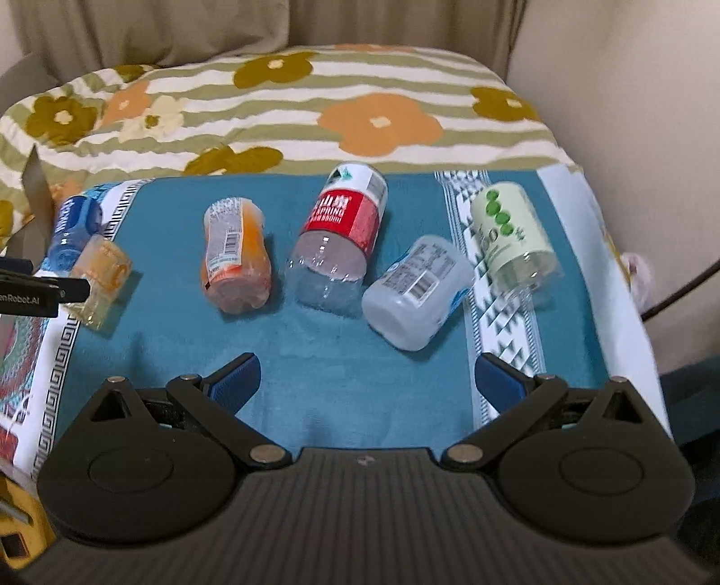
The distance from the camera to pixel [226, 177] is 14.5 inches.
The estimated depth of pixel [205, 424] from the camera is 2.6 inches.
A straight line from pixel [229, 222] to pixel [236, 162] would be 19.0 inches long.
A string stretched from pixel [205, 424] to pixel [493, 413] would measure 9.0 inches.
